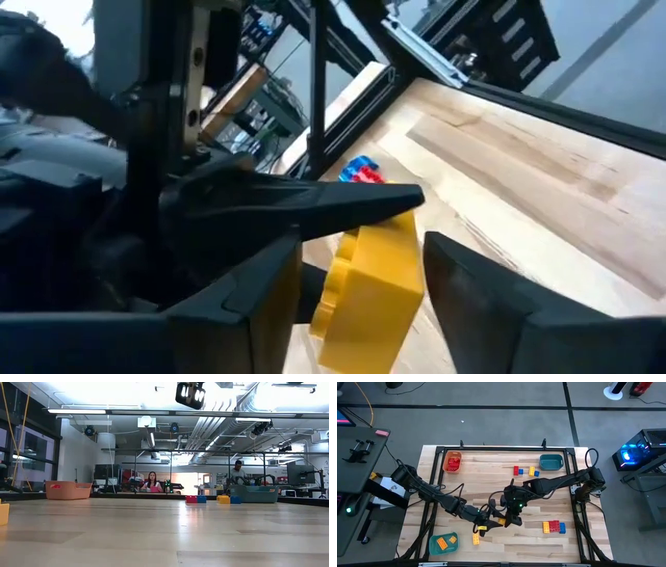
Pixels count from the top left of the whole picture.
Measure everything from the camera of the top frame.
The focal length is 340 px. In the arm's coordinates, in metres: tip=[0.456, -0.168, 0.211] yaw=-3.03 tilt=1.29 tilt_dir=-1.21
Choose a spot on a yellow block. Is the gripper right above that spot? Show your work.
Yellow block: at (371, 285)
Spot straight below the gripper: (366, 249)
Gap right in the picture: about 0.009 m
Gap up in the picture: about -0.024 m
Picture right, in the arm's axes = (cos(yaw), sin(yaw)) = (cos(-3.03), sin(-3.03)) = (-0.994, -0.111)
Picture up, in the arm's axes = (-sin(yaw), cos(yaw)) = (0.111, -0.994)
Move = gap right * picture right + gap up * picture up = 0.009 * (-0.994, -0.111) + (-0.024) * (0.111, -0.994) = (-0.012, 0.023) m
Goal = tip + move = (0.456, -0.168) + (-0.012, 0.023) = (0.444, -0.145) m
Distance to move = sqrt((-0.012)^2 + 0.023^2) = 0.026 m
Lined up (within 0.02 m)? 0.026 >= 0.02, so no
